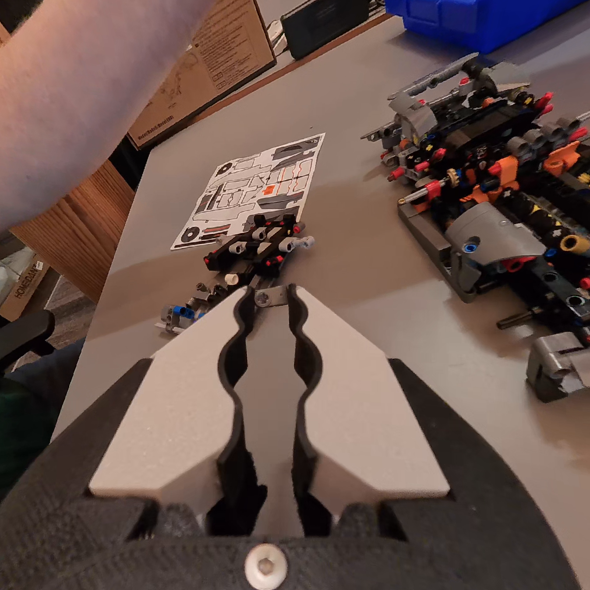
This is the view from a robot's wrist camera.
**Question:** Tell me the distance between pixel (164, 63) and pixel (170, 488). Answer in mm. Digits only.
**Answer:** 295

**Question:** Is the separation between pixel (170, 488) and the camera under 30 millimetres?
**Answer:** No

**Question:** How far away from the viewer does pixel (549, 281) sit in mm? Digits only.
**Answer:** 175

